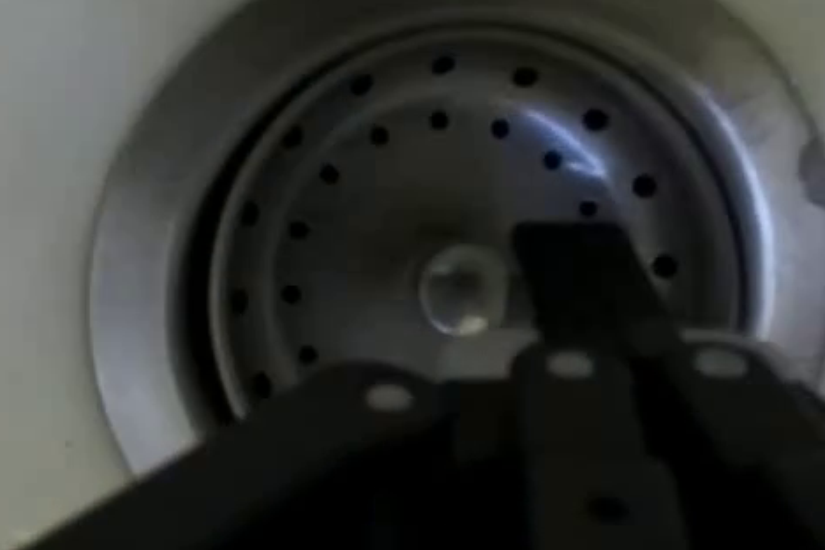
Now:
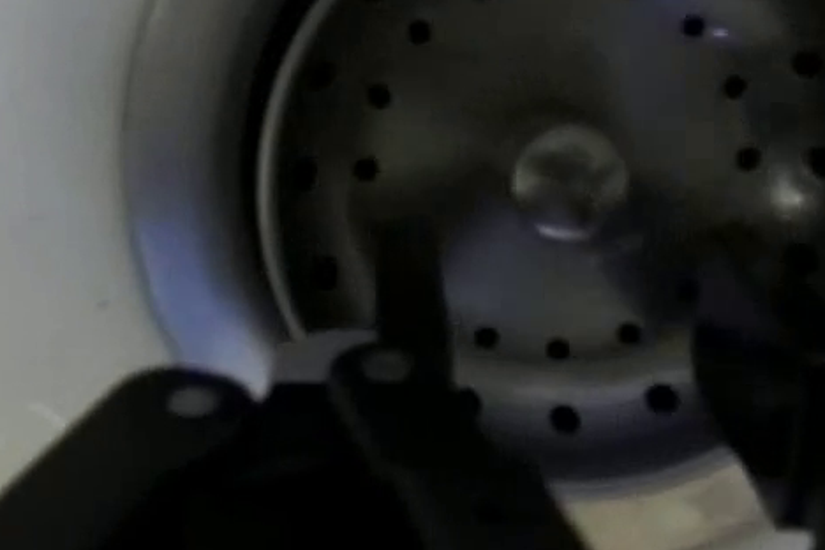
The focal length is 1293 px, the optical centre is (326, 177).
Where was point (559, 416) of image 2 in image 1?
hidden
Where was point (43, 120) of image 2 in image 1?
[15, 286]
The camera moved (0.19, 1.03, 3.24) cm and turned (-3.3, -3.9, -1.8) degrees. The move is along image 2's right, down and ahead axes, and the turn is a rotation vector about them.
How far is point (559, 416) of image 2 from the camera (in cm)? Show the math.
In image 1: hidden, so can't triangulate
Depth ~ 16.7 cm
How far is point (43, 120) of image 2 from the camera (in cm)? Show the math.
In image 1: (15, 286)
Lens distortion: small
Without the rotation = (15, 286) rotated by (3.3, 3.9, 1.8) degrees = (105, 202)
Parallax in y = 202 - 120 = 82 px
Pixels from centre = 202 - 177 = 25 px
Depth = (focal length * move down - pixels from centre * move ahead) / parallax = (1293 * 1.03 - 25 * 3.24) / 82 = (1331.79 - 81) / 82 = 1250.79 / 82 = 15.3 cm
